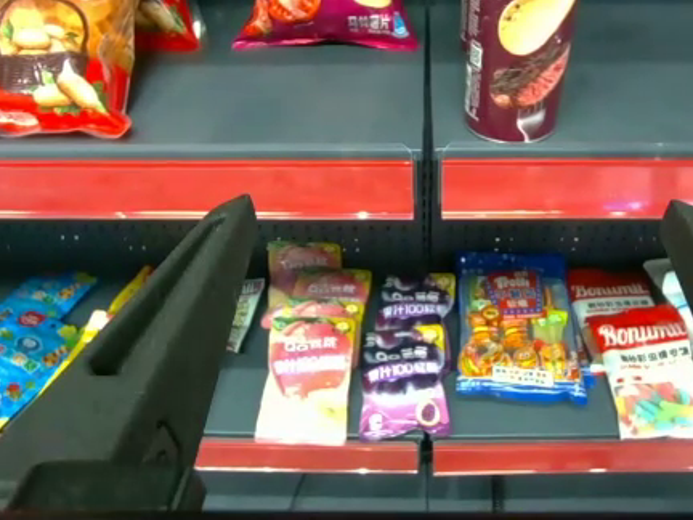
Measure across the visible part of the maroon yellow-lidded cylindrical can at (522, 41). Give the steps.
True size ~ 6.4 cm
Edges: (466, 40), (571, 43)
Apparent size = sqrt((571 - 466)**2 + (43 - 40)**2) = 105 px
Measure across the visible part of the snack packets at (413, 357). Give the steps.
True size ~ 11.7 cm
Edges: (361, 356), (449, 358)
Apparent size = sqrt((449 - 361)**2 + (358 - 356)**2) = 88 px
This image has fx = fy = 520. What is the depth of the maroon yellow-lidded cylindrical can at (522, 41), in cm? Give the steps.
Depth = focal length * true size / apparent size = 520 * 6.4 / 105 = 31.7 cm
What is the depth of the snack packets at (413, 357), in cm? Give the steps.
Depth = focal length * true size / apparent size = 520 * 11.7 / 88 = 69.1 cm
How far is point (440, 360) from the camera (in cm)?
68.3
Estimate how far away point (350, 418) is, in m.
0.638
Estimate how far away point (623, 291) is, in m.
0.763
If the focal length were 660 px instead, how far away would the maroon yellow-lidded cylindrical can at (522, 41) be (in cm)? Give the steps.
Depth = focal length * true size / apparent size = 660 * 6.4 / 105 = 40.2 cm
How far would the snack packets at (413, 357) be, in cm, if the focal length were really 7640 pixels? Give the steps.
Depth = focal length * true size / apparent size = 7640 * 11.7 / 88 = 1015.8 cm
